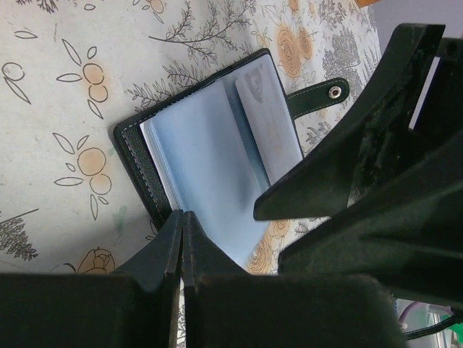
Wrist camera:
1. Is the white VIP card at [257, 83] to the left of the tool center point of the end effector?
No.
2. In this photo, is the gripper on the left or the right side of the strap at [325, 93]?
Left.
3. Would the fingertips overshoot the strap at [325, 93] if the gripper advanced 24 cm?
Yes.
